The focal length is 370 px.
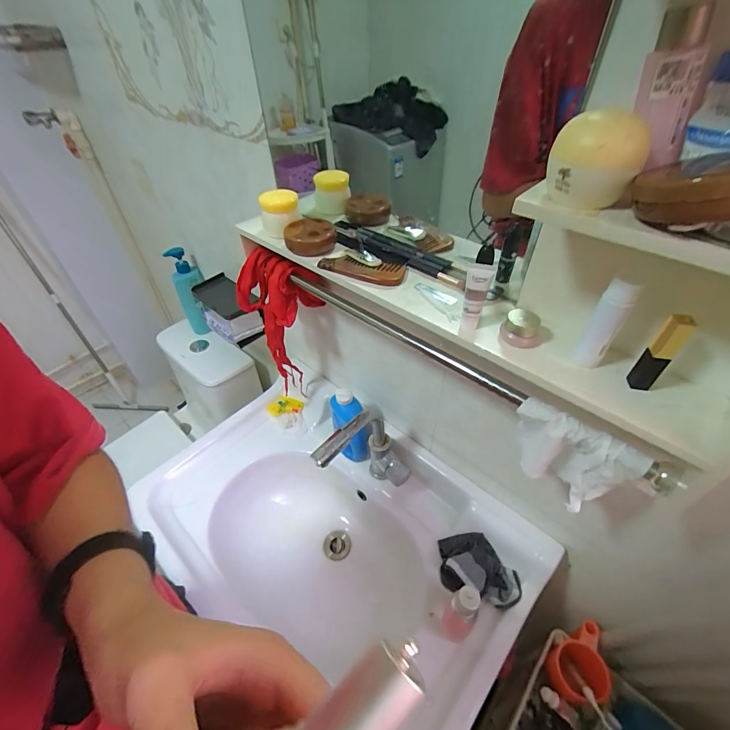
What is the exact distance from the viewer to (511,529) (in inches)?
25.84

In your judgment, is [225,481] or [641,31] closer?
[641,31]

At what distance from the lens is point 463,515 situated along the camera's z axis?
0.705 metres

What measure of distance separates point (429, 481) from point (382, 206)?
54.0 cm

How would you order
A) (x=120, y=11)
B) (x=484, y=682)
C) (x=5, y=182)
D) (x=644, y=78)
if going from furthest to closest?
(x=5, y=182) > (x=120, y=11) > (x=484, y=682) > (x=644, y=78)

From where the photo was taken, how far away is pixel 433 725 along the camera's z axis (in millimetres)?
526

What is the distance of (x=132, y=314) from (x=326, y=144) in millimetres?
1457

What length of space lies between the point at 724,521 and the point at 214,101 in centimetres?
94.0

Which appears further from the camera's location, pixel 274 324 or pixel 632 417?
pixel 274 324

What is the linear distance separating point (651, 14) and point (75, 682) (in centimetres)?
60.8

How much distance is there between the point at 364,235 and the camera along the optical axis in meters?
0.556

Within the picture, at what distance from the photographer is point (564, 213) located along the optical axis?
0.270 m

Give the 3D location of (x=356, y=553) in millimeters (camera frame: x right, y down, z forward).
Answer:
(-18, 424, 830)

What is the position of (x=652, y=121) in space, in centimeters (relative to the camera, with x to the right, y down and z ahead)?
(20.7, -17.5, 26.4)

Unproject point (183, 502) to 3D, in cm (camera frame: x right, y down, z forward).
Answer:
(-38.2, 29.0, 77.6)

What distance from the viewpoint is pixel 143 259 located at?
1565 mm

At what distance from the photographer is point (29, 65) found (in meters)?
1.239

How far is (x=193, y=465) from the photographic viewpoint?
81.4 cm

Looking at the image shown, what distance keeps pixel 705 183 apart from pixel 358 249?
0.388 metres

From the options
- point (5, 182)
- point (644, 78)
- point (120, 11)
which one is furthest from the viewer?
point (5, 182)

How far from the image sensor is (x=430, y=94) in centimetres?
223.8

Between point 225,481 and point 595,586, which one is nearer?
point 595,586

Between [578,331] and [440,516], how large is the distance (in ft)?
1.638
